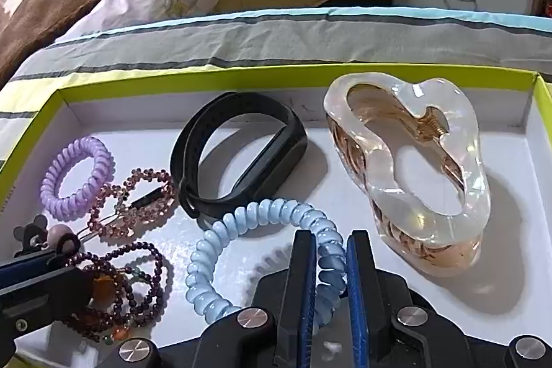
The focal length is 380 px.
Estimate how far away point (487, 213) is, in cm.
10.9
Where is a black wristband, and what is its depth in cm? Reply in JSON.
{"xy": [276, 160], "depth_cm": 15.5}
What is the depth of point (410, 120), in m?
0.15
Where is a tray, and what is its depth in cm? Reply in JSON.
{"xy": [539, 275], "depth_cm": 12.6}
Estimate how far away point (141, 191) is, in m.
0.17
